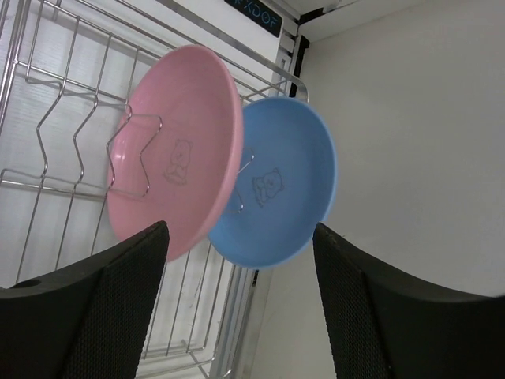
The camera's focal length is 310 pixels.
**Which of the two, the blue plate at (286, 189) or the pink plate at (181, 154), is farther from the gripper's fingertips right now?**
blue plate

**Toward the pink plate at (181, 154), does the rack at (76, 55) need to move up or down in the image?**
down

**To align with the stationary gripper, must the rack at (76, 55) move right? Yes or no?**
yes

